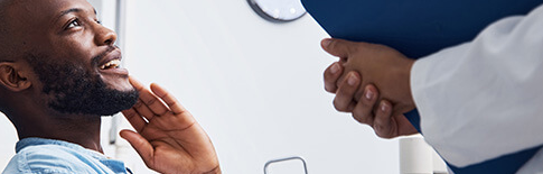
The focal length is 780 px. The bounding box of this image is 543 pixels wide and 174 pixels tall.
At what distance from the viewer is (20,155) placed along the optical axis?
46.6 inches

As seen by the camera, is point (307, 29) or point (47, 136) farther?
point (307, 29)

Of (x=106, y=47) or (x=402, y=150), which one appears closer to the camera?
(x=106, y=47)

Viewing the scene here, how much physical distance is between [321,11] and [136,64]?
59.6 inches

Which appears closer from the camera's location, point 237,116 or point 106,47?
point 106,47

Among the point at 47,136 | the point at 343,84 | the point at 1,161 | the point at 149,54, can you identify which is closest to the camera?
the point at 343,84

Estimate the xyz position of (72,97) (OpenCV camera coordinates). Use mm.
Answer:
(-336, 17, 1317)

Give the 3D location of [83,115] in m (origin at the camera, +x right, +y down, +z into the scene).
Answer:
(-0.33, 0.05, 1.36)

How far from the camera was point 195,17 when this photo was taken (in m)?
2.58

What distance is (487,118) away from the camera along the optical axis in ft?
2.36

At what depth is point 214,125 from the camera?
2556 millimetres

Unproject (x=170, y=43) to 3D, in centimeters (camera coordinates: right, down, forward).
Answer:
(-32, -14, 251)

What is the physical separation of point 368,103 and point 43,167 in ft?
1.72

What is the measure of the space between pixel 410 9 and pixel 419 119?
0.40 feet

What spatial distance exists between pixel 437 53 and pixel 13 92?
31.7 inches

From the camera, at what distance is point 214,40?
2617 millimetres

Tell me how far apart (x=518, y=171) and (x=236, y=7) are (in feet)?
6.38

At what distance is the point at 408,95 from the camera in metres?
0.84

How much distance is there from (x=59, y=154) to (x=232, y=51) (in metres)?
1.50

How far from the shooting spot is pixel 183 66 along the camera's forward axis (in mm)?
2523

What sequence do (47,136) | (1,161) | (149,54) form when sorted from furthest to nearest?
(149,54) → (1,161) → (47,136)

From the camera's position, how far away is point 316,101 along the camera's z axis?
9.24 ft

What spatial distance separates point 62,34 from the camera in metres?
1.33
